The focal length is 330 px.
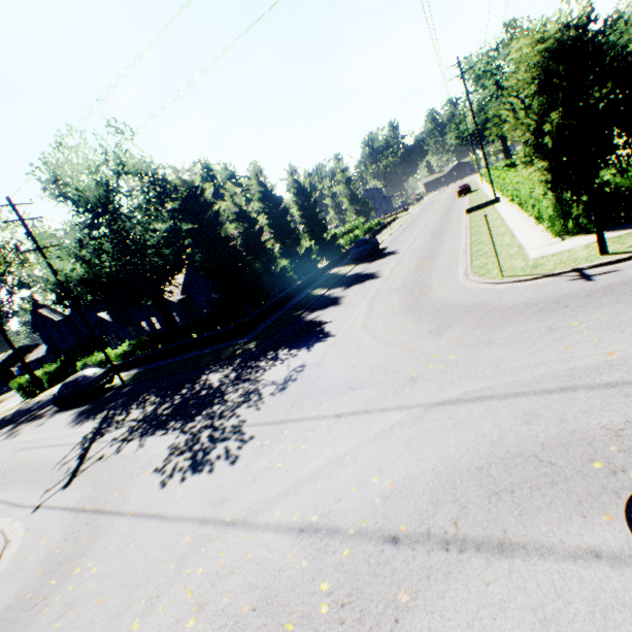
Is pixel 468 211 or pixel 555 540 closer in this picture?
pixel 555 540

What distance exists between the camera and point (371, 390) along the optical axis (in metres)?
7.66

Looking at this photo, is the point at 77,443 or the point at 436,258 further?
the point at 436,258

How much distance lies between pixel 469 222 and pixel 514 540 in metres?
24.1

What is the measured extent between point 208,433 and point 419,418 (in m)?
5.90

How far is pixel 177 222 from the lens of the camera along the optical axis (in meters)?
26.6

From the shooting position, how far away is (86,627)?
4.75 metres

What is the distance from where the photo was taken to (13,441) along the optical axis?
18.5 m

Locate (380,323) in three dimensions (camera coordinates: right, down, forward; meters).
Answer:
(2.31, 0.26, 11.71)

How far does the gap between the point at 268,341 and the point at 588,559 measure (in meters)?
13.7

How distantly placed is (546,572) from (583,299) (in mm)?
6585

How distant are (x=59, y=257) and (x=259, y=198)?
244 feet

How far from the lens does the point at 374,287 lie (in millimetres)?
17457

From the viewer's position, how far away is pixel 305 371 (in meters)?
10.4

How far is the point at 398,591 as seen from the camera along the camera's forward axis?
3.50 metres

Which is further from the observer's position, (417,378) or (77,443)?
(77,443)

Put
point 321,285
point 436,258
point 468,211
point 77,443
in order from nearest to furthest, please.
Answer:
point 468,211, point 77,443, point 436,258, point 321,285

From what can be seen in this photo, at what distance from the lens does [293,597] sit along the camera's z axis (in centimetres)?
391

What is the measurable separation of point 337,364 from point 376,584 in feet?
21.1

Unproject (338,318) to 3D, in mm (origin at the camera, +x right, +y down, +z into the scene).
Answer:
(1013, 94, 14680)

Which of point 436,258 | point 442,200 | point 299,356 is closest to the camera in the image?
point 299,356

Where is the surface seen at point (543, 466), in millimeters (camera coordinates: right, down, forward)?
(2885, 1906, 4138)

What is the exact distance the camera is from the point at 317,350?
1186 cm
